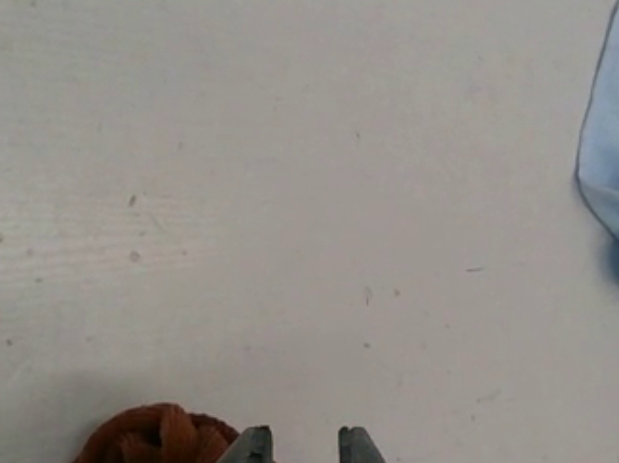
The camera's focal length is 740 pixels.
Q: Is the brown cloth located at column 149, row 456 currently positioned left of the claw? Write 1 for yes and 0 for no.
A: 1
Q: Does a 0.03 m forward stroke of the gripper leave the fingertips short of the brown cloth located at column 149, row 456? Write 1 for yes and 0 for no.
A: 0
